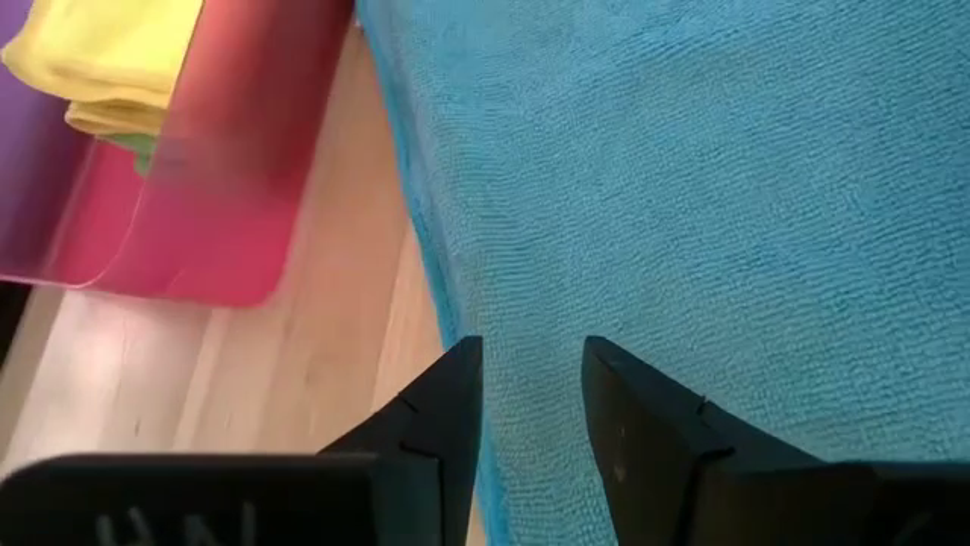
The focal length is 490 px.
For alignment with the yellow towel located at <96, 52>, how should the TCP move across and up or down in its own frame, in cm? Move the gripper 16.3 cm to the left and 7.3 cm up.
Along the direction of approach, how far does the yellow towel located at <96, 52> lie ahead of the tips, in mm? Estimated 109 mm.
